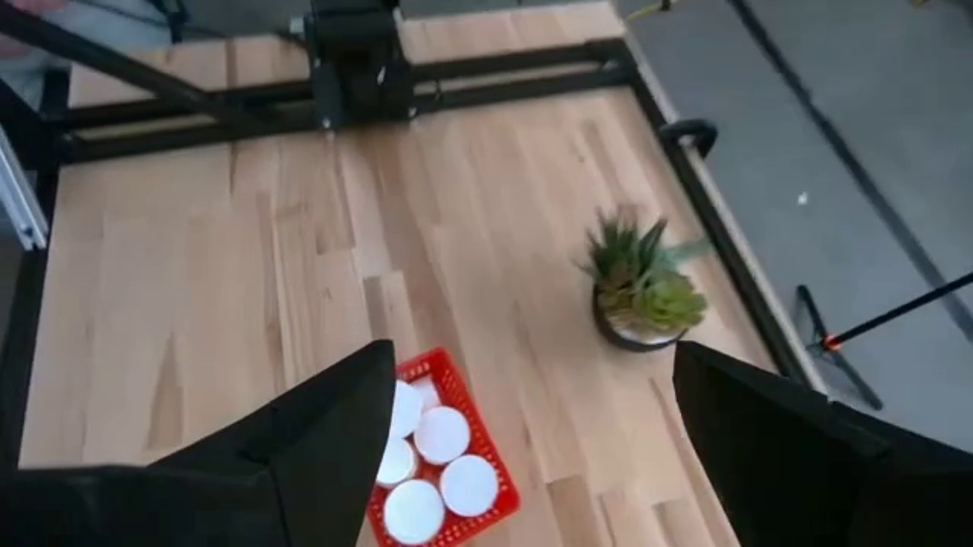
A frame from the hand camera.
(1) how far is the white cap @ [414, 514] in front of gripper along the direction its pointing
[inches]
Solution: About 7.6 inches, forward only.
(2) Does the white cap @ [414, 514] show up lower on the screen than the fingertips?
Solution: Yes.
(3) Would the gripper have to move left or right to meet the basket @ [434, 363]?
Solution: Hmm, left.
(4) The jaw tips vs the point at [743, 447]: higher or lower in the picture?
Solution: The jaw tips are higher in the picture.
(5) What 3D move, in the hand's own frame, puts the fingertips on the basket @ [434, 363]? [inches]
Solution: It's 2.6 inches left, 7.1 inches down and 11.8 inches forward in the gripper's frame.
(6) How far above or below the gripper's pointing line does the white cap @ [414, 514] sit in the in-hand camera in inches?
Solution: A correction of 9.8 inches down.
